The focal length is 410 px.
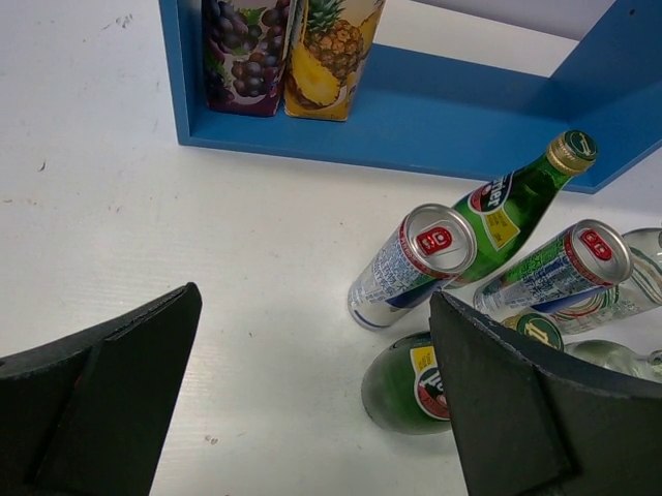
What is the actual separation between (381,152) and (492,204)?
0.576 feet

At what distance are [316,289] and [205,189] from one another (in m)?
0.144

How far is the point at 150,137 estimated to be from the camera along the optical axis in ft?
1.313

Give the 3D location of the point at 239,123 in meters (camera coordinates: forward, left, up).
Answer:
(0.420, 0.094, 0.132)

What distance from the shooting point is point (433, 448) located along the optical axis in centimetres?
33.2

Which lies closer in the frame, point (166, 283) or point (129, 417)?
point (129, 417)

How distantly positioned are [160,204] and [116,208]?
0.123 ft

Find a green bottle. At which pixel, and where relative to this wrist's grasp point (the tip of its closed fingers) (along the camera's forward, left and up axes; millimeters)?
(409, 388), offset (101, -55, -68)

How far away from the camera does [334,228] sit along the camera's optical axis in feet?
1.325

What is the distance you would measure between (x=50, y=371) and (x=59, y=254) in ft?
1.020

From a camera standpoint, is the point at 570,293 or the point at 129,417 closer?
the point at 129,417

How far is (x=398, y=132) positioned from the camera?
0.469m

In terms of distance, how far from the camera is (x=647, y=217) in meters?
0.524

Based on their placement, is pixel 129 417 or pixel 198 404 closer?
pixel 129 417

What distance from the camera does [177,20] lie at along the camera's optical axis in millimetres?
287

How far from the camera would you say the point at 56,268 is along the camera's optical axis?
32.6cm

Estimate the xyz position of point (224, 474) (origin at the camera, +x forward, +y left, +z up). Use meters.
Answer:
(0.290, 0.076, -0.162)

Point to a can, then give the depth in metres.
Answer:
[409, 265], 0.260 metres

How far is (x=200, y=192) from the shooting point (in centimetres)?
38.6
